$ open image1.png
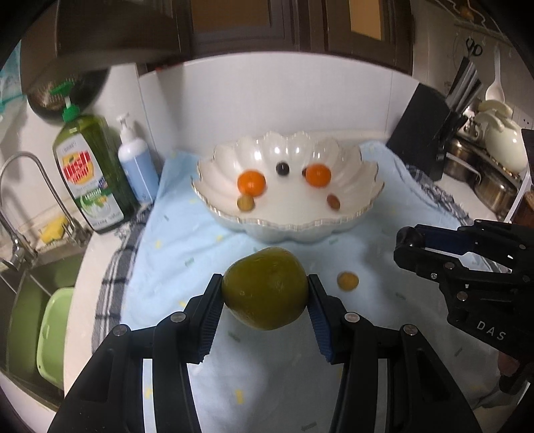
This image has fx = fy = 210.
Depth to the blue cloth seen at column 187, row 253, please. That's 260 mm.
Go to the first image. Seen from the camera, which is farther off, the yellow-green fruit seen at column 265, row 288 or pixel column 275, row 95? It would be pixel column 275, row 95.
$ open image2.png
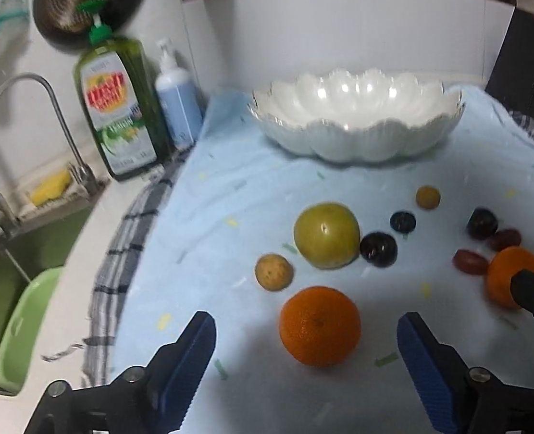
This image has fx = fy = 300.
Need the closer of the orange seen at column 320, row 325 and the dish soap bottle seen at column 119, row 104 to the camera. It looks like the orange is nearer.
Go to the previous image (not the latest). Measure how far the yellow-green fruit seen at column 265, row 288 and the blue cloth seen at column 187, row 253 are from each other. approx 198 mm
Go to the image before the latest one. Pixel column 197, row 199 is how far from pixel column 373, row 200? I'd say 284 mm.
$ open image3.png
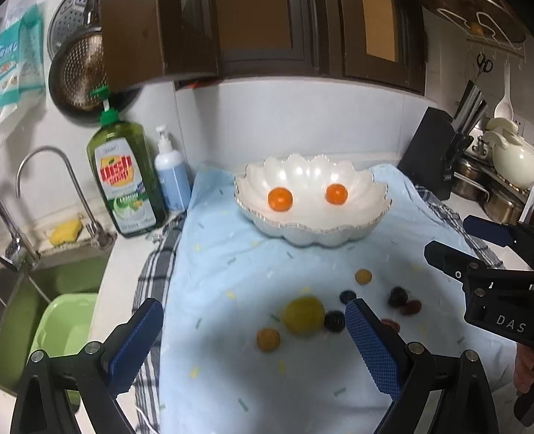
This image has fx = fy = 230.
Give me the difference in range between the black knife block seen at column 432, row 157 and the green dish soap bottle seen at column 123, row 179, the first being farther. About 117 mm.
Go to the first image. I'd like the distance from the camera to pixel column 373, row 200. Roughly 229 mm from the viewpoint.
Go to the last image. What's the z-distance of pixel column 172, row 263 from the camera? The depth is 330 mm.
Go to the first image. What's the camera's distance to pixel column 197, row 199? It's about 352 mm away.
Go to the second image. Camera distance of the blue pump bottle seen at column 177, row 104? Close to 414 mm.
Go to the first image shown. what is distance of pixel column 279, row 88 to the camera 339 mm from the camera.
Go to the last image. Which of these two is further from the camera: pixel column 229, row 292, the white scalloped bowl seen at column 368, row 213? Probably the white scalloped bowl seen at column 368, row 213.
